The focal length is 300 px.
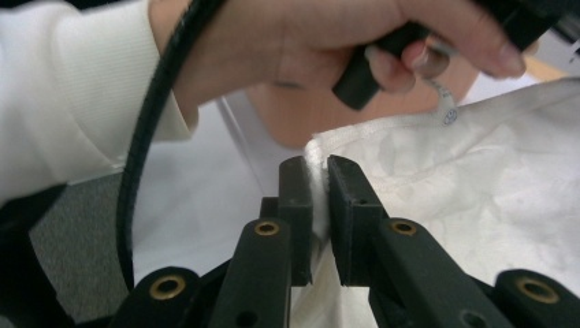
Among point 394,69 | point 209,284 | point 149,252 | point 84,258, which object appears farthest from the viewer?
point 84,258

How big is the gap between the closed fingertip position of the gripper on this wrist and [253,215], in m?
0.133

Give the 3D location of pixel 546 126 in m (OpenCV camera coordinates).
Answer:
(0.165, -0.024, 0.188)

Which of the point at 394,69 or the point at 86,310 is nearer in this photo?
the point at 394,69

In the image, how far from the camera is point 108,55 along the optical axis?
153 mm

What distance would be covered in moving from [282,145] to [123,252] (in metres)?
0.159

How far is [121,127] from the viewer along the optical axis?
168 millimetres

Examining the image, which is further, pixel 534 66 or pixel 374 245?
pixel 534 66

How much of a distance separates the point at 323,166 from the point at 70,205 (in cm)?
120.1

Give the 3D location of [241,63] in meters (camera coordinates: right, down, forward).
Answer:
(-0.027, -0.058, 0.171)

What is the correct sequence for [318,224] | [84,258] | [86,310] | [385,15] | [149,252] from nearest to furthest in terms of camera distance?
[318,224]
[385,15]
[149,252]
[86,310]
[84,258]

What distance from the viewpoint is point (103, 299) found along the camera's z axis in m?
0.823

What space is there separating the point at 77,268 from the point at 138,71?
3.201 ft

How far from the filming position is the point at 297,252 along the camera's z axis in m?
0.080

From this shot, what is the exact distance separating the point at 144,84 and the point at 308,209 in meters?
0.127

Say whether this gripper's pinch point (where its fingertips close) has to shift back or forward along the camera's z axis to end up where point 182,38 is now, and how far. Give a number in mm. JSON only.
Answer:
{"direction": "forward", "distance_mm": 30}

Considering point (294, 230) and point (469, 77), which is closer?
point (294, 230)

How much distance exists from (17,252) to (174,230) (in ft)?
0.715

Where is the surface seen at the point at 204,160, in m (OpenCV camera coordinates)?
(-0.078, -0.004, 0.275)

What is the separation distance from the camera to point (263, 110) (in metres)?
0.287

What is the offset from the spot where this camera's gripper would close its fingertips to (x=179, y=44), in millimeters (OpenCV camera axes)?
(-62, -67, 31)

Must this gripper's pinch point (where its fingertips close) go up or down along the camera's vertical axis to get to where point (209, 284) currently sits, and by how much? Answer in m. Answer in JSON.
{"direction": "down", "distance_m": 0.018}

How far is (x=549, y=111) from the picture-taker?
0.618ft

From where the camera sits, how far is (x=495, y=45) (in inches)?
5.79

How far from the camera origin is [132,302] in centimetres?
5.4

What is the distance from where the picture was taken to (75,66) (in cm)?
15.3
